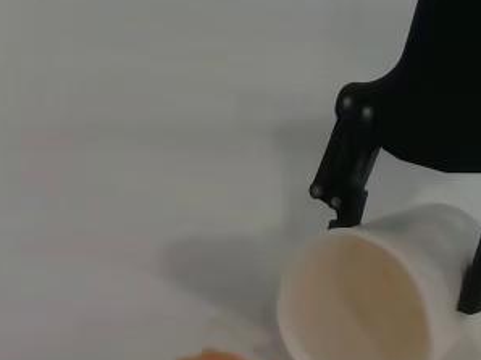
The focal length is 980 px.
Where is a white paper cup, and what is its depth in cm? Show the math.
Location: (370, 320)
Edge pixels: (283, 284), (460, 317)
Size in the image = √((460 − 283)² + (317 − 284)²) = 180 px
Actual size ≈ 7.2 cm
Depth = focal length × actual size ÷ size in the image = 980 × 7.2 ÷ 180 = 39.2 cm
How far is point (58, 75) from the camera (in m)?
0.71
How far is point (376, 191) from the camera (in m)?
0.55
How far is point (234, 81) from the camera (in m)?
0.69
